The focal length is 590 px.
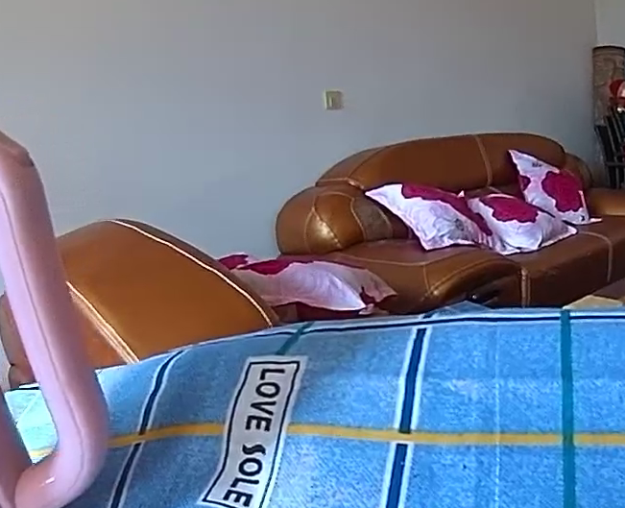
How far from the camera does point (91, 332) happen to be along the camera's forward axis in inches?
39.26

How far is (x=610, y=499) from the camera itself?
213mm

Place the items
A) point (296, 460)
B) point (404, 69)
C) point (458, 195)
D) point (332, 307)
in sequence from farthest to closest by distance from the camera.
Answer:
point (404, 69)
point (458, 195)
point (332, 307)
point (296, 460)

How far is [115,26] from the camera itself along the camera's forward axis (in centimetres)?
211.0

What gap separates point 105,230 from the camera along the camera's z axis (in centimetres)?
119.3

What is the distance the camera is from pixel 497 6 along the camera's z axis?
11.002ft

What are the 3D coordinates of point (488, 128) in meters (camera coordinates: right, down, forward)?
(0.992, -0.777, 3.341)

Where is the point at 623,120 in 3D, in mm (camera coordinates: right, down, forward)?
(1989, -1002, 3500)

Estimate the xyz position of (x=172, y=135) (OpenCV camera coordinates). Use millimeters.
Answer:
(-568, -488, 2293)

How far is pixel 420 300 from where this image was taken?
182.3 cm

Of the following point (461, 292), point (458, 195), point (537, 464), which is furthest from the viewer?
point (458, 195)

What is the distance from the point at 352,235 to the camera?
7.675ft

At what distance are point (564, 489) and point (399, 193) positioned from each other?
216.4 cm

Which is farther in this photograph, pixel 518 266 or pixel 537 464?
pixel 518 266

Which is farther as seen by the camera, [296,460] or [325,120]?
[325,120]

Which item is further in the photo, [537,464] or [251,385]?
[251,385]

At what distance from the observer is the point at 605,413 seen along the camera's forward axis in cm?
24.8

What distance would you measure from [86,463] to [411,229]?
217.8 centimetres

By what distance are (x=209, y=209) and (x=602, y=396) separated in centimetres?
224.7

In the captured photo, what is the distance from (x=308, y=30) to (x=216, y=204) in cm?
92.1

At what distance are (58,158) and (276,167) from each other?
95.5 cm

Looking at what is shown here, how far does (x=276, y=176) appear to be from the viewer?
259.0 cm

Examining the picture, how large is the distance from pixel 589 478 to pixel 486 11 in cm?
357.6
